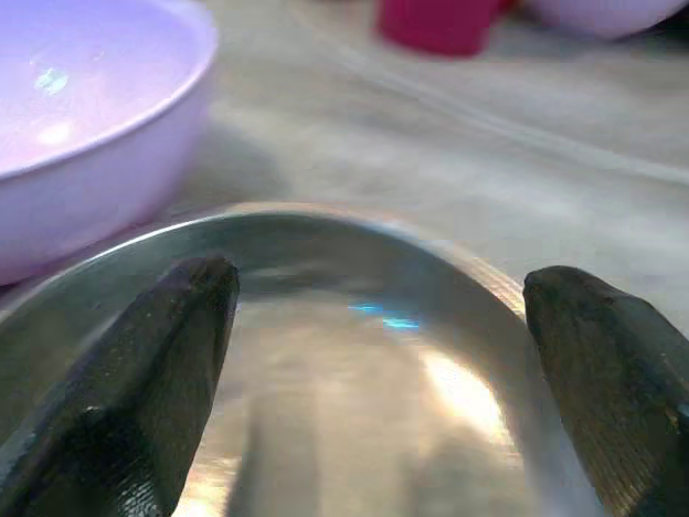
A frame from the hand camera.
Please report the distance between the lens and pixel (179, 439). 6.8 cm
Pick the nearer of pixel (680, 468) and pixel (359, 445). Pixel (680, 468)
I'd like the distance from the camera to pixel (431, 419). 12.3 cm
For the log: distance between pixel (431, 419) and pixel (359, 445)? 2.1 cm
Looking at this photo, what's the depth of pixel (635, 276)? 17.0 cm
